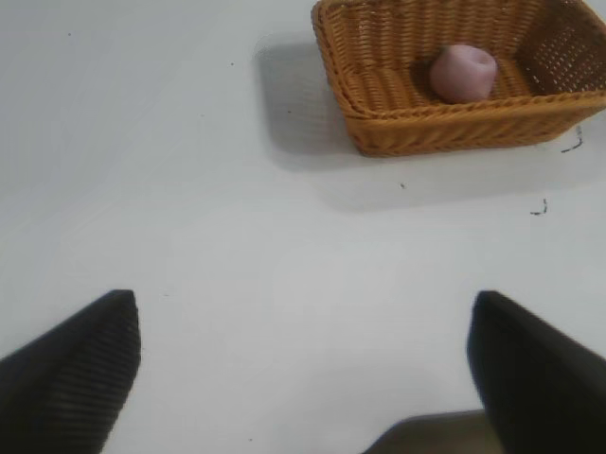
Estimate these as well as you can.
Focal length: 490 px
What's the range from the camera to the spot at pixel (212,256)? Roughly 377 mm
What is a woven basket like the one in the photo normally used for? Holding or carrying things
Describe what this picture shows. A brown woven basket with a rounded pinkish object inside sits on a white surface, with two dark, blurry gripper fingers at the lower left and right.
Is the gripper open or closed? It's open
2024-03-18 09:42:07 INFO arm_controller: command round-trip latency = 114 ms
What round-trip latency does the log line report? The log line reports a round-trip latency of 114 ms.
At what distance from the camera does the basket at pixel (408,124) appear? Roughly 370 mm
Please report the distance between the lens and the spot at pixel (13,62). Roughly 502 mm
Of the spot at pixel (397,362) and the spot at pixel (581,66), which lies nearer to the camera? The spot at pixel (397,362)
